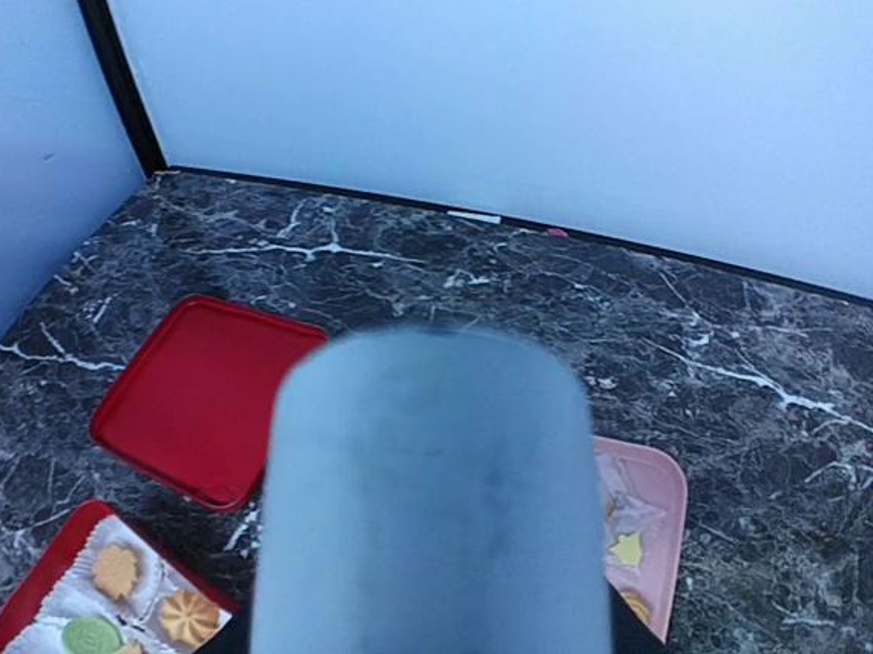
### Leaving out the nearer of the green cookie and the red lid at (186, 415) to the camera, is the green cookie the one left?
no

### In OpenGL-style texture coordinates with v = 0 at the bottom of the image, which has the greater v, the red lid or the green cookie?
the red lid

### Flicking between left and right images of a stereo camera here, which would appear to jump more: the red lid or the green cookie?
the green cookie

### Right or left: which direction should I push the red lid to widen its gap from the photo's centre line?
left

